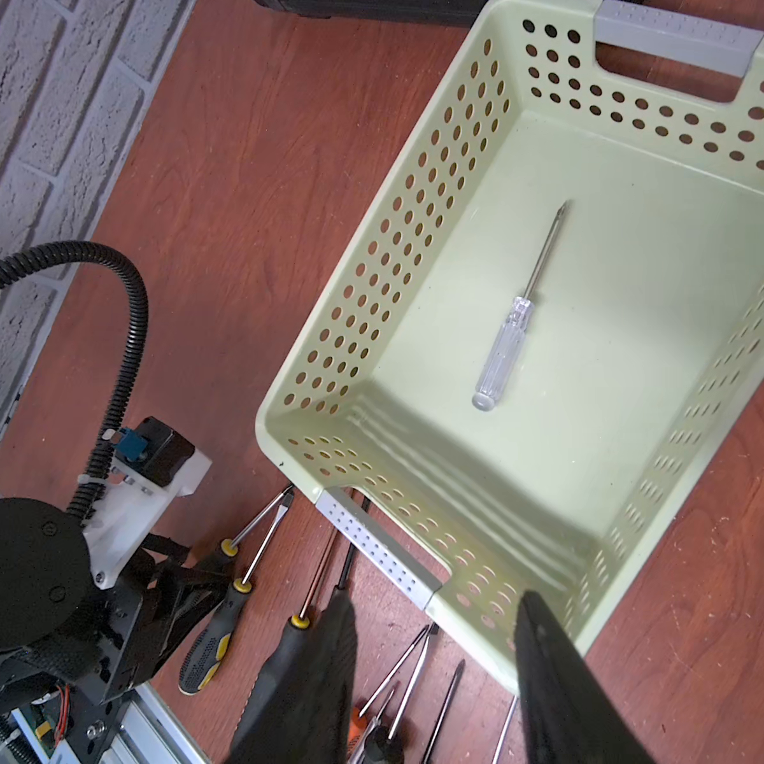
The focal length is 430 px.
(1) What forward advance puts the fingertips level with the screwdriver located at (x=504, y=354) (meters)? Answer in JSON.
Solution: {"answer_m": 0.20}
